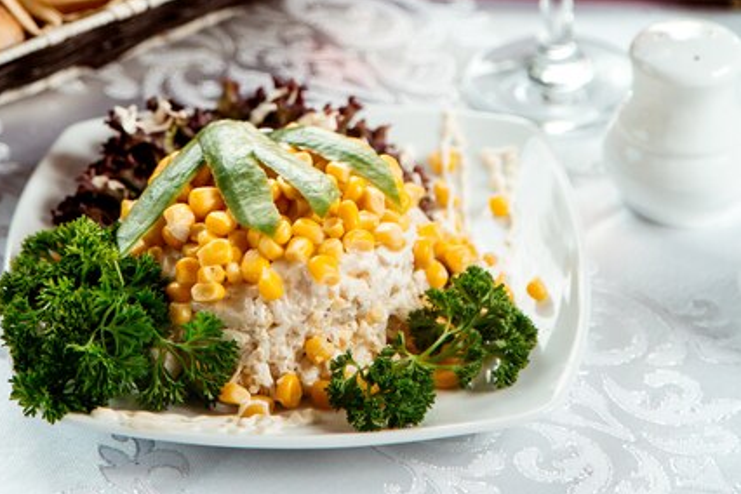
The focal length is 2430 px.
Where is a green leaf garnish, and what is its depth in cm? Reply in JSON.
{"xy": [251, 178], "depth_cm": 84.2}
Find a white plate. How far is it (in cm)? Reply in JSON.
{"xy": [514, 247], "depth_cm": 90.7}
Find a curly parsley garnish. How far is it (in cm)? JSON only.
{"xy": [101, 329], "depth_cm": 81.8}
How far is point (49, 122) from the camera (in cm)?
101.9
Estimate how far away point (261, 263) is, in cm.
82.6
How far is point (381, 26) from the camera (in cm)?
106.2
